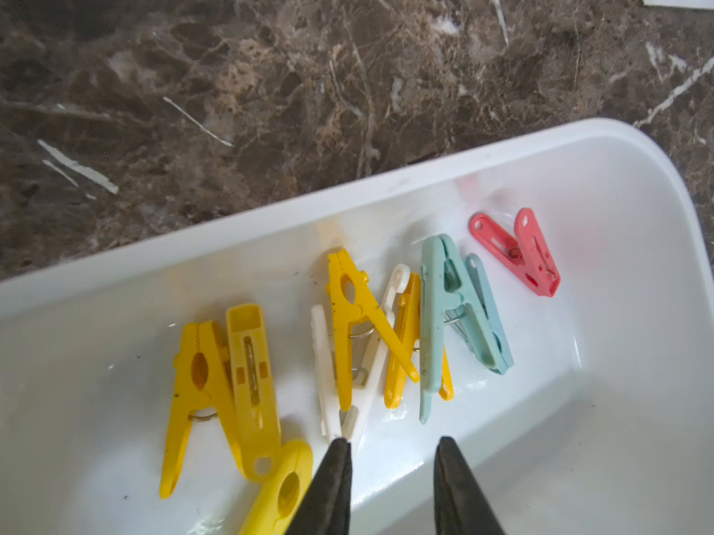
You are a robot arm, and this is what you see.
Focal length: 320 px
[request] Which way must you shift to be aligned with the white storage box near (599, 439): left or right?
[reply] right
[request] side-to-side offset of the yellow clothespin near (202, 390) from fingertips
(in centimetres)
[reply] left: 6.5 cm
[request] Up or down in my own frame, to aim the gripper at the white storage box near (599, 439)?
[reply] down
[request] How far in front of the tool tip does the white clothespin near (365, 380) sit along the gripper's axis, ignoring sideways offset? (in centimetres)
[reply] 3.4 cm
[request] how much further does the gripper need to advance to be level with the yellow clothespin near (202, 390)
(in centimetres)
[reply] 1.9 cm
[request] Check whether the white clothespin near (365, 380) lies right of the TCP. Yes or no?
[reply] no
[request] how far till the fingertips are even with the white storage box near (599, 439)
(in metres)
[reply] 0.052 m
